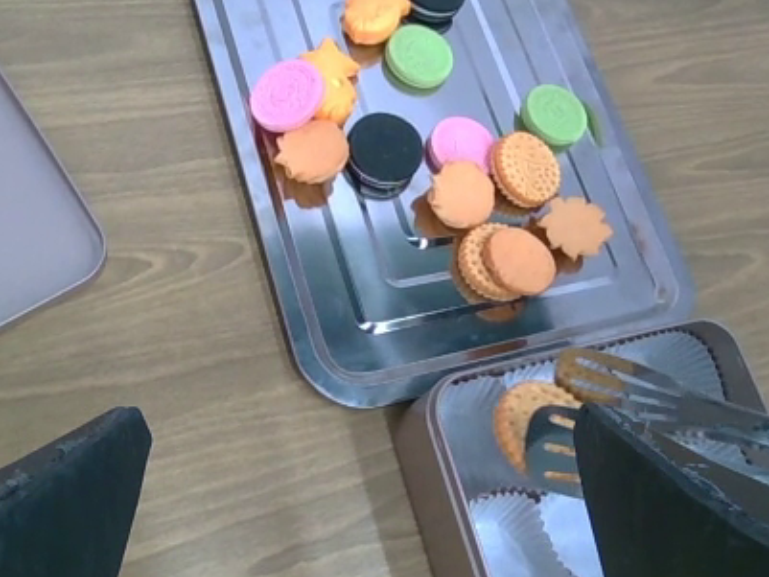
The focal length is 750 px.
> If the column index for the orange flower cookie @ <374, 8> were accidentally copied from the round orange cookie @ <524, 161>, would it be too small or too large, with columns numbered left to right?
too large
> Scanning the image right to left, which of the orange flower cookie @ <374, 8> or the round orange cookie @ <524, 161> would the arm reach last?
the orange flower cookie
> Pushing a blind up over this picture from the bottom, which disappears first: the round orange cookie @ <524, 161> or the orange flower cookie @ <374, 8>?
the round orange cookie
